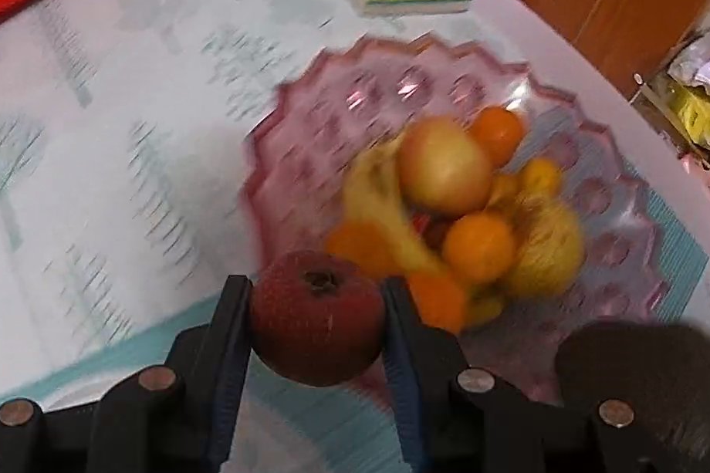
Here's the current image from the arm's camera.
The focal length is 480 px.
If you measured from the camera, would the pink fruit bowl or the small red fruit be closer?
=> the small red fruit
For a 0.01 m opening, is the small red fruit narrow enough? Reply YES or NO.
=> NO
